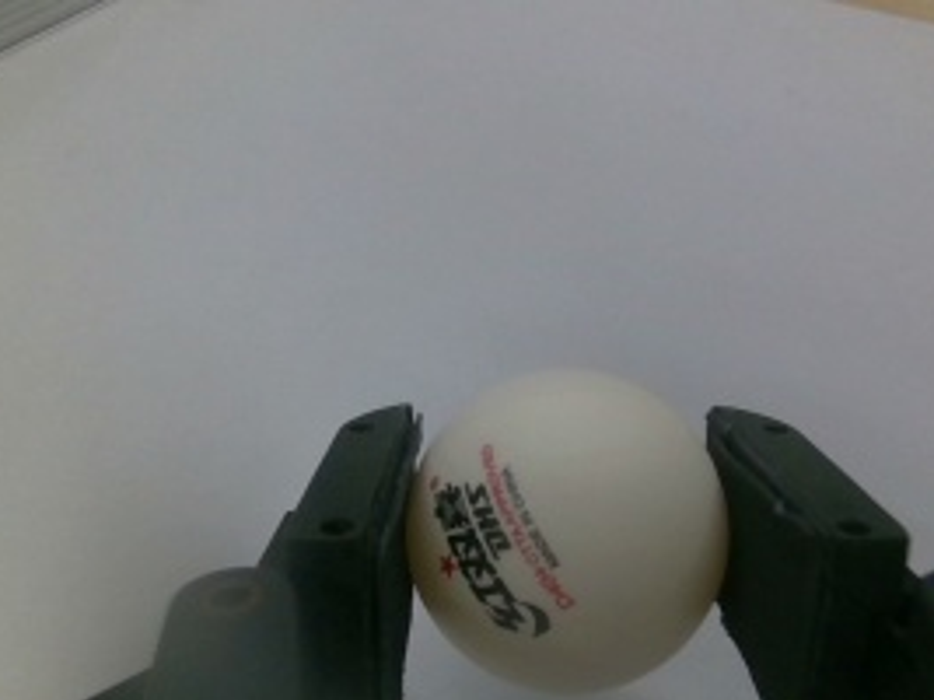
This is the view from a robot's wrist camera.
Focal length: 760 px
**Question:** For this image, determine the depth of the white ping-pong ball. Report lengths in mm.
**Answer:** Approximately 73 millimeters.

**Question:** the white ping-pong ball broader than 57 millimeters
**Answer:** No.

